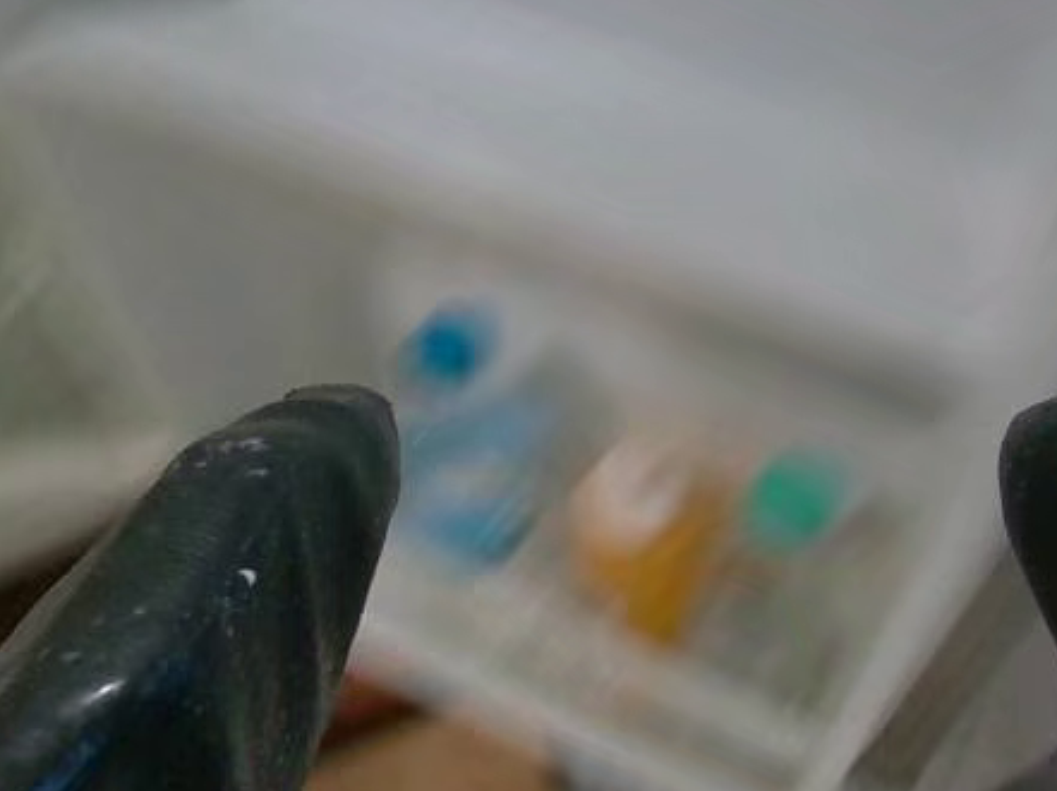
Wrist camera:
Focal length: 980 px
How far away from the viewer does the bottle at pixel column 645, row 514 sit in millimetres? Reply in plain English.

In camera coordinates, the bottle at pixel column 645, row 514 has a depth of 396 mm.

gripper aperture needed for the bottle at pixel column 645, row 514 in millimetres? Reply in plain English.

To fit around the bottle at pixel column 645, row 514, the fingers should spread 64 mm.

